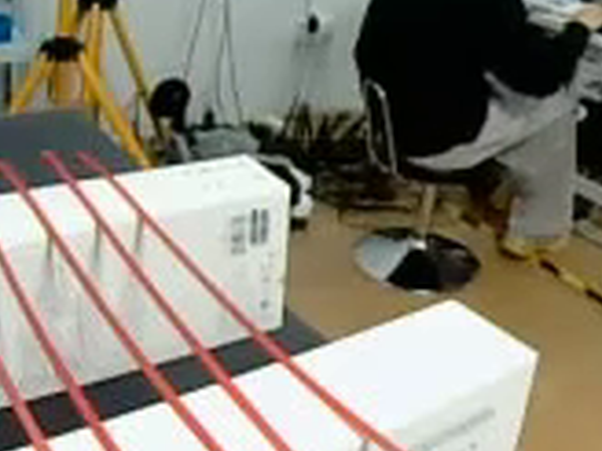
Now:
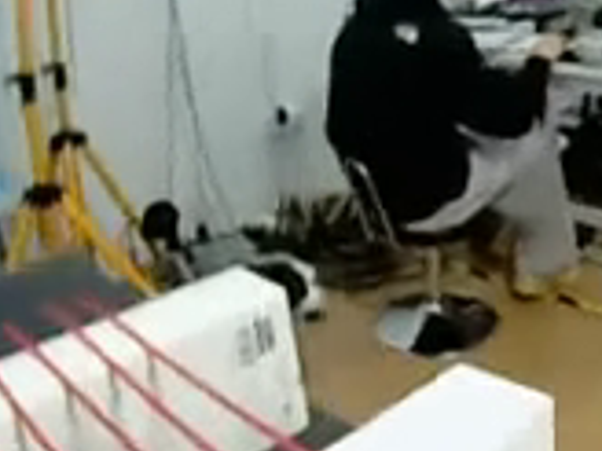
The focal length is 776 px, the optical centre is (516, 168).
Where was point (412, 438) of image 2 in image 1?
[390, 361]
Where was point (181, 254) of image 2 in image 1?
[184, 136]
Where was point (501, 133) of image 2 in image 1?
[525, 90]
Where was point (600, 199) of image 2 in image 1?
out of view
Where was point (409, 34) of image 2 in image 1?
out of view
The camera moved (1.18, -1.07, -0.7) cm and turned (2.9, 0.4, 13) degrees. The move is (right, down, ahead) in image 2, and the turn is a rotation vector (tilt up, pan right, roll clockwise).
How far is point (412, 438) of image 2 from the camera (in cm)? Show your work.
Match in image 1: (390, 361)
Lens distortion: too large to triangulate
Depth by eye ≈ 34.4 cm
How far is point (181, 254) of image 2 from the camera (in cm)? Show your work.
Match in image 1: (184, 136)
Lens distortion: too large to triangulate
Depth by eye ≈ 212.5 cm
